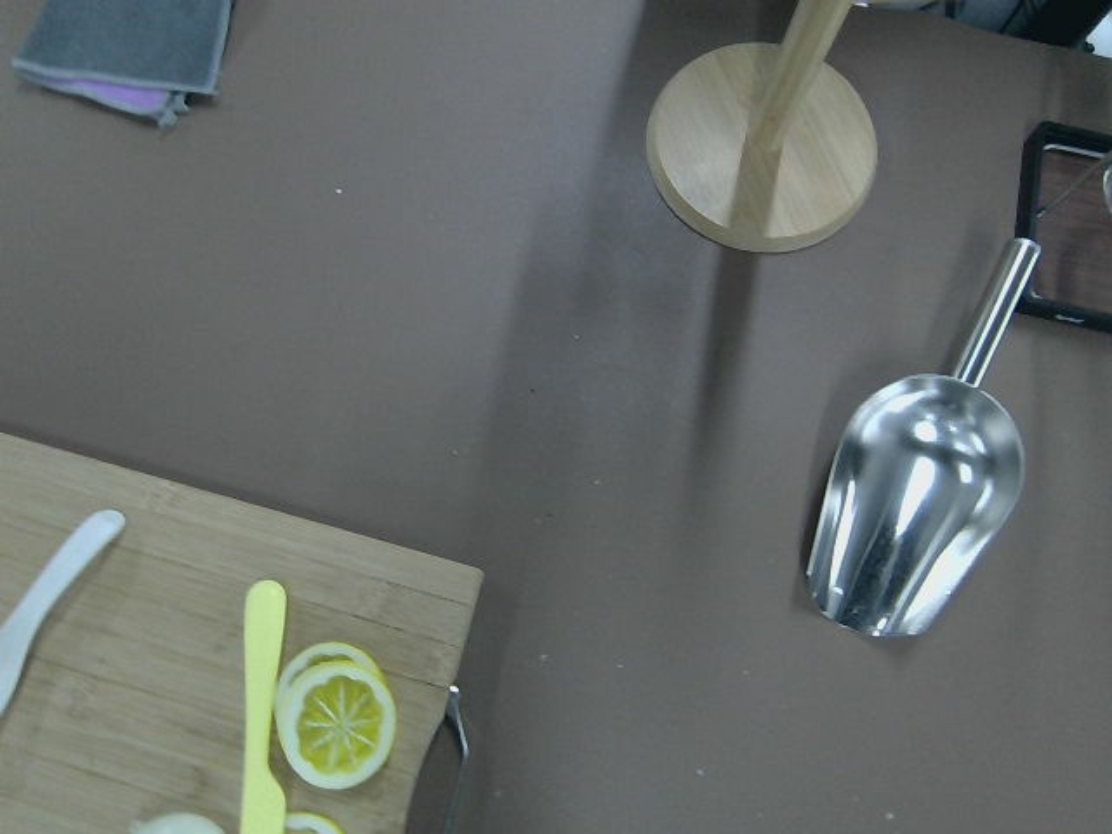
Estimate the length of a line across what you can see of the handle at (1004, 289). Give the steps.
True span ≈ 8.8 cm
Opposite edges: (963, 381), (1028, 239)
Apparent span = sqrt((1028 - 963)^2 + (381 - 239)^2) = 156 px
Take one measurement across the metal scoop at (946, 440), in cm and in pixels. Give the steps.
True span ≈ 9.4 cm
Opposite edges: (877, 391), (1019, 492)
Apparent span = sqrt((1019 - 877)^2 + (492 - 391)^2) = 174 px
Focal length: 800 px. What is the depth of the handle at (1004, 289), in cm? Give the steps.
Distance = focal length * true span / apparent span = 800 * 8.8 / 156 = 45.1 cm
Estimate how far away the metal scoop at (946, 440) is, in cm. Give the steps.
Distance = focal length * true span / apparent span = 800 * 9.4 / 174 = 43.2 cm
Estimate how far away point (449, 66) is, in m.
0.547
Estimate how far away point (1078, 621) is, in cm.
45.7
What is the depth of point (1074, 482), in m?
0.478
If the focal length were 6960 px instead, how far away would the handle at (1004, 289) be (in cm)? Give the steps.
Distance = focal length * true span / apparent span = 6960 * 8.8 / 156 = 392.6 cm
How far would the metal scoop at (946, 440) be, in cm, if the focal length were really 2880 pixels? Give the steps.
Distance = focal length * true span / apparent span = 2880 * 9.4 / 174 = 155.6 cm
